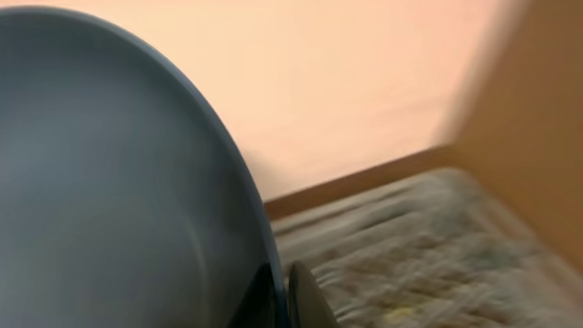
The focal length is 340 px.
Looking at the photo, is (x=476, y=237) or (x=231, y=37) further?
(x=476, y=237)

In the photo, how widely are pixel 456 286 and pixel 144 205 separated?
48.1cm

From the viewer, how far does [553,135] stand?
0.52m

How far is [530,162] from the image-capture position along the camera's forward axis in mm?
555

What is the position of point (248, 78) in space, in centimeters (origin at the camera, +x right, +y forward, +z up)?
(-5.4, 42.1, 10.6)

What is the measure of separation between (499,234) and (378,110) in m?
0.28

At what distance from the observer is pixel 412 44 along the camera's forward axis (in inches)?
21.39

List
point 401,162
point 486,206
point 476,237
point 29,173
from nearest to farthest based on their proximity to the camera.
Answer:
1. point 29,173
2. point 476,237
3. point 486,206
4. point 401,162

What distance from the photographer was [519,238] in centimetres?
55.5

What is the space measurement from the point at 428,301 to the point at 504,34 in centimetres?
42.3

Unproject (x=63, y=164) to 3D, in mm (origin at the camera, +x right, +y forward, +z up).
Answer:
(-98, 139, 0)

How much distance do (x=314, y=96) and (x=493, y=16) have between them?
32.5cm

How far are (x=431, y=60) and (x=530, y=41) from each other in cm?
13.4

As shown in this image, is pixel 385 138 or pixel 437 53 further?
pixel 385 138

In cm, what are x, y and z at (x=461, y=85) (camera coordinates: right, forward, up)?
(31.2, 63.9, 14.5)

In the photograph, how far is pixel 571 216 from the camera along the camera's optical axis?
1.708ft

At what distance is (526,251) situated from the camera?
53.7cm

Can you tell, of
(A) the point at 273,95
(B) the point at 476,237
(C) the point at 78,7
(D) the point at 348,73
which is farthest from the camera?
(B) the point at 476,237

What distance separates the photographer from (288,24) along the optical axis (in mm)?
405

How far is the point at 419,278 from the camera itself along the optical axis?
49.3 cm

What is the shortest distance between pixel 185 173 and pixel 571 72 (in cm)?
56.0

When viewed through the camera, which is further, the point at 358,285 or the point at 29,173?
the point at 358,285

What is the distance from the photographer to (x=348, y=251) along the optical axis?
1.656 ft
